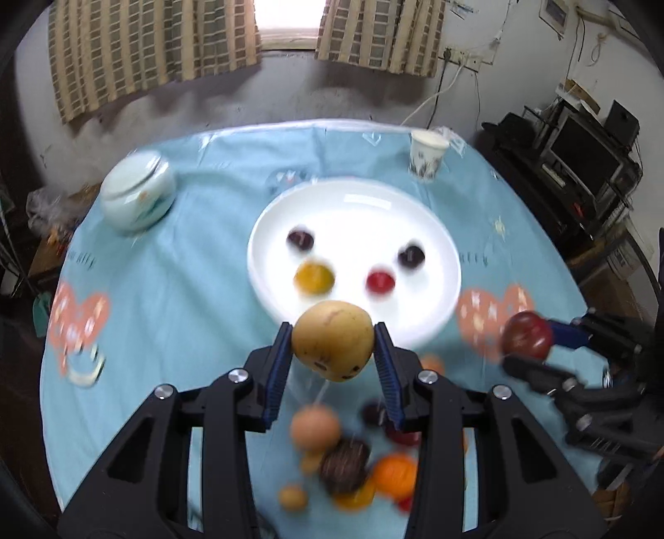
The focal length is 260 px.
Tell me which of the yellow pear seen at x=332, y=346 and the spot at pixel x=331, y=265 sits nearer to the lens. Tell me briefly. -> The yellow pear seen at x=332, y=346 is closer to the camera.
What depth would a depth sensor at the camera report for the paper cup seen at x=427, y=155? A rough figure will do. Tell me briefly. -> 39 cm or so.
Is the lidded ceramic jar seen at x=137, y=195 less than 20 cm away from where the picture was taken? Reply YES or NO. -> NO.
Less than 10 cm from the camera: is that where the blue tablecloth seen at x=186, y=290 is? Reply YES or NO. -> NO.
